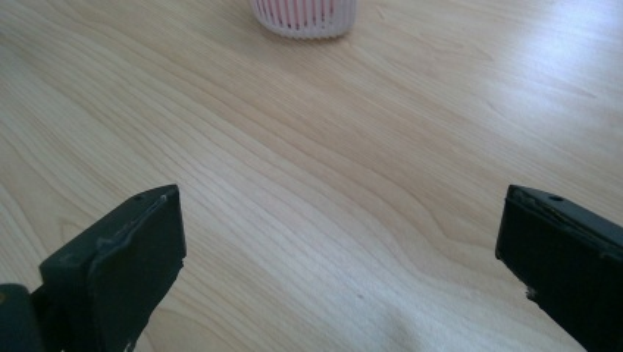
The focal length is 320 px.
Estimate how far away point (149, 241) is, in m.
0.07
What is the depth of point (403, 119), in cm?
21.5
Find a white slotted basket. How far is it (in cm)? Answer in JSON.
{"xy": [299, 18], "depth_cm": 24.6}
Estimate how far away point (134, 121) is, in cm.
22.1
